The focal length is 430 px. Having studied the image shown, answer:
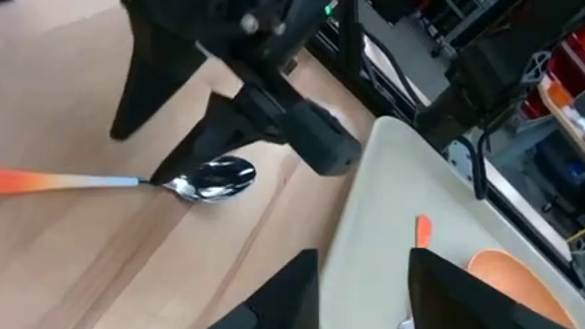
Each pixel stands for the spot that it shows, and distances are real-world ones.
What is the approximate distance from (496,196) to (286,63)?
1.517 feet

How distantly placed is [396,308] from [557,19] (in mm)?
312

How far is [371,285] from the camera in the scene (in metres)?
0.329

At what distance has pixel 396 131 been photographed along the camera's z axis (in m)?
0.480

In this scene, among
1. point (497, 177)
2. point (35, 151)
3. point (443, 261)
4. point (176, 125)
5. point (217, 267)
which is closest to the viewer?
point (443, 261)

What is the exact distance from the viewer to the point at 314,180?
0.366 metres

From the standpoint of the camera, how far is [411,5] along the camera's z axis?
3539mm

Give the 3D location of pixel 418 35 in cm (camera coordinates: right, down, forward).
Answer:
(109.4, -111.1, 372.4)

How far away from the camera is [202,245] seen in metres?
0.260

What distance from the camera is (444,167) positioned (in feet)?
1.652

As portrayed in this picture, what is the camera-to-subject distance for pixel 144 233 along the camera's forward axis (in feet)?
0.789

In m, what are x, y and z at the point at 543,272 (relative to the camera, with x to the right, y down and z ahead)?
(0.326, 0.140, 0.528)

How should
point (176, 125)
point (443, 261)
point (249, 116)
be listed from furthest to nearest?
1. point (176, 125)
2. point (249, 116)
3. point (443, 261)

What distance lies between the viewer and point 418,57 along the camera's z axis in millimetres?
3441

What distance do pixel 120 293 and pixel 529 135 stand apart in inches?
106.96

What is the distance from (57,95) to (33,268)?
0.108 meters

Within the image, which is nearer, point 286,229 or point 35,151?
point 35,151

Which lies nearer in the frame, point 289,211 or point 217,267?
point 217,267

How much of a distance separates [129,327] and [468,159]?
1.535 ft

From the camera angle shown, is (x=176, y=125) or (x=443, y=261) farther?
(x=176, y=125)

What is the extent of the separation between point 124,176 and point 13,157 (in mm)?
54

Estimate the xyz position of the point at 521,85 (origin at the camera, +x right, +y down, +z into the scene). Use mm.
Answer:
(243, -83, 443)

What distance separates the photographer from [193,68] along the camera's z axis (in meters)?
0.264
